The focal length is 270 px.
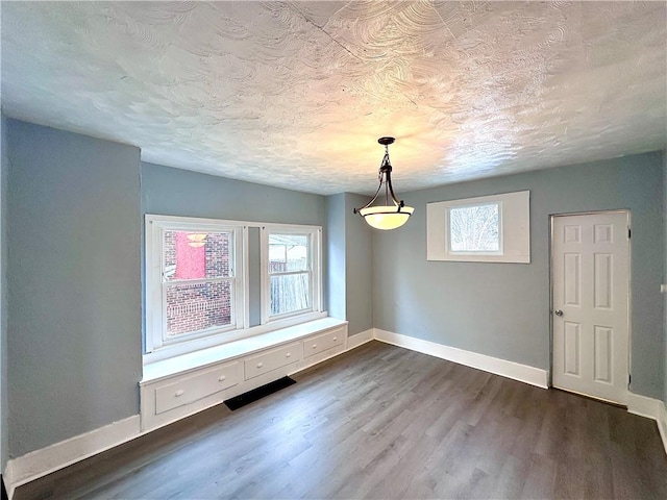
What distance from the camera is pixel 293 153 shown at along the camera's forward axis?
2545mm

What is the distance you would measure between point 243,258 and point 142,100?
2.18 meters

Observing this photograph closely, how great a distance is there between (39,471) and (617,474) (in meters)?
4.13

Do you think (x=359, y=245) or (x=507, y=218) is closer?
(x=507, y=218)

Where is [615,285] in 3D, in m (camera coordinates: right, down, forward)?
(2.90, 0.37, 2.76)

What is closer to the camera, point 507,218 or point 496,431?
point 496,431

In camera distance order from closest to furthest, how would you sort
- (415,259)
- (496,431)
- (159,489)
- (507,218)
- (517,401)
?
1. (159,489)
2. (496,431)
3. (517,401)
4. (507,218)
5. (415,259)

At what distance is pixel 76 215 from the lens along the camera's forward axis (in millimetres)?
2055

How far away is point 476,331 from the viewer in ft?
12.0

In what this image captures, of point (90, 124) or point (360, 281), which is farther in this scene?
point (360, 281)

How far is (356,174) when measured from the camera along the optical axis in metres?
3.27

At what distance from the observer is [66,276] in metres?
2.01

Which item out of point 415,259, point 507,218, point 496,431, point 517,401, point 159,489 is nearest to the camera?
point 159,489

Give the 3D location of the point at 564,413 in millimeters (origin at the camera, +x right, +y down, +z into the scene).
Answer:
(2271, 1605, 2643)

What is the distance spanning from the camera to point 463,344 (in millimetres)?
3783

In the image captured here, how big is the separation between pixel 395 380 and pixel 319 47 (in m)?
3.39

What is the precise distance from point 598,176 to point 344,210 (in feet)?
9.83

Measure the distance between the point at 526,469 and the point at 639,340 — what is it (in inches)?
71.8

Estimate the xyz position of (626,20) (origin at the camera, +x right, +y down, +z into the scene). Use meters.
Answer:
(1.12, -0.88, 1.03)

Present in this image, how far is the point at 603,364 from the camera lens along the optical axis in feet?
9.32

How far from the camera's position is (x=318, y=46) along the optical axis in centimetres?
116

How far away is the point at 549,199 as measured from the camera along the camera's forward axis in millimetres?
3096

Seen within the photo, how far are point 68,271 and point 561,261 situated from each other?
15.5 feet
